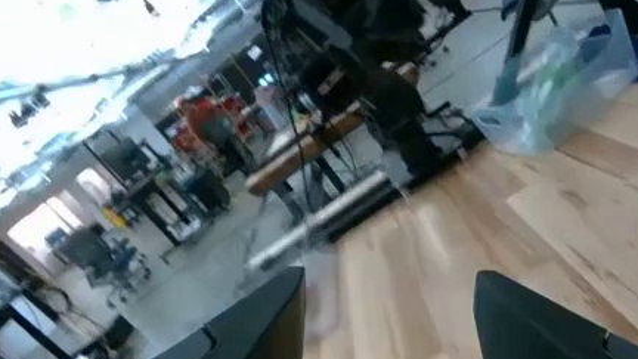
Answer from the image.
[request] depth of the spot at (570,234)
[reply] 43 cm from the camera.
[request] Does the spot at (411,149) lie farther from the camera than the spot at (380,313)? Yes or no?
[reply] Yes
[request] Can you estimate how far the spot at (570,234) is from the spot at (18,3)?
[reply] It comes to 520 cm.
